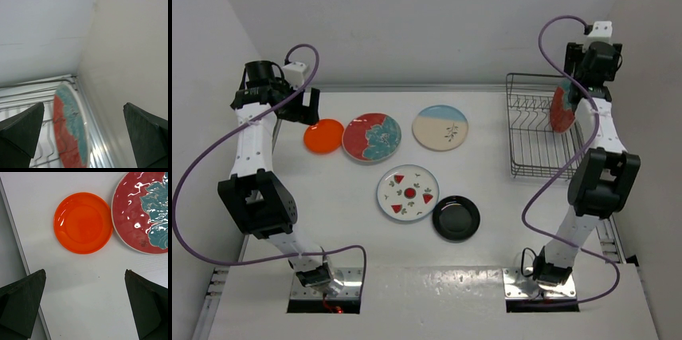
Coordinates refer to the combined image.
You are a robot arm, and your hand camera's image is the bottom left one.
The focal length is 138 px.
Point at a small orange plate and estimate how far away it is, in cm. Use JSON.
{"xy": [83, 222], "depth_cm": 35.0}
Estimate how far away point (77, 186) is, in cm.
34.9
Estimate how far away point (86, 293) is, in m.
0.383
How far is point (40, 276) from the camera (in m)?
0.134
